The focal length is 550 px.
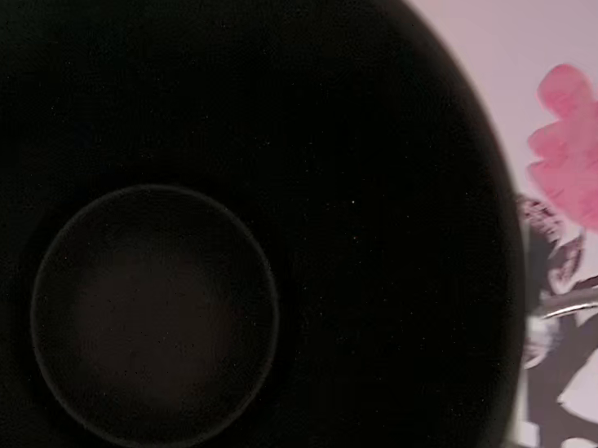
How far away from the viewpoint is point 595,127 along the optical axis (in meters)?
0.654

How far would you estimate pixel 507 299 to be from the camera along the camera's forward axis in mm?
75

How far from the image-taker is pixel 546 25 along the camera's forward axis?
0.669 m

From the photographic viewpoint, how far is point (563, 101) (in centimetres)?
66.0

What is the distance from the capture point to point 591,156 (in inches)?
25.66

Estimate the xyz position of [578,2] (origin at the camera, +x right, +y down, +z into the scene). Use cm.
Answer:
(26.3, -20.0, 66.7)

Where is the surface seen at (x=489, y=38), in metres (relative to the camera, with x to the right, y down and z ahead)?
(0.187, -0.176, 0.674)

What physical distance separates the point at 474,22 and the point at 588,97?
133 millimetres

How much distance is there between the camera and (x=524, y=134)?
661 mm

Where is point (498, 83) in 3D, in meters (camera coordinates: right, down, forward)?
(0.195, -0.132, 0.669)

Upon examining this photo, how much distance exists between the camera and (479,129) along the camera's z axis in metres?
0.078

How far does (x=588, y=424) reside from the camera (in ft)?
2.042

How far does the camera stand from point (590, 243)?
643mm
